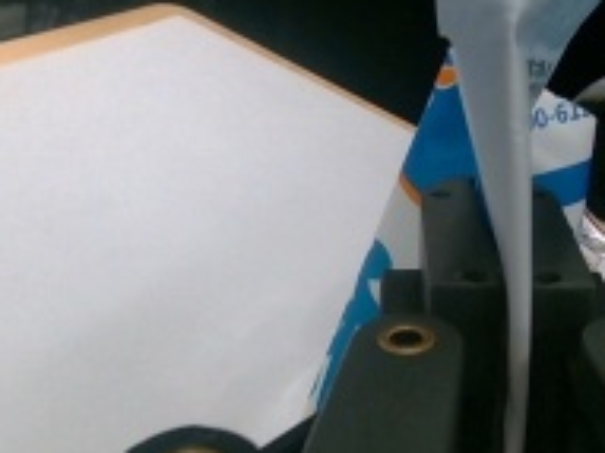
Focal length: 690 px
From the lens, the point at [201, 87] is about 54.5 centimeters away.
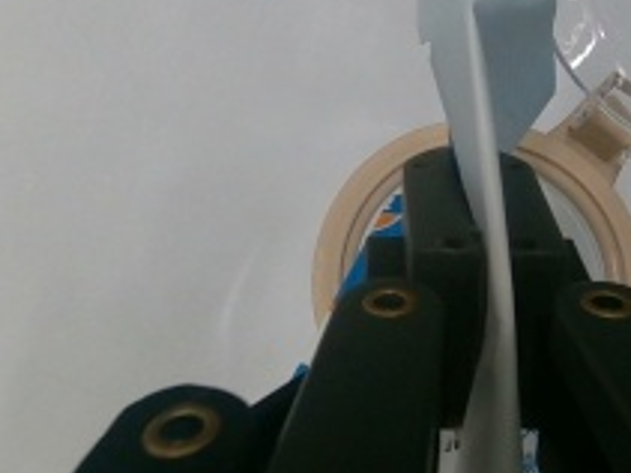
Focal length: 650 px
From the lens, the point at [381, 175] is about 15.4 centimeters away.
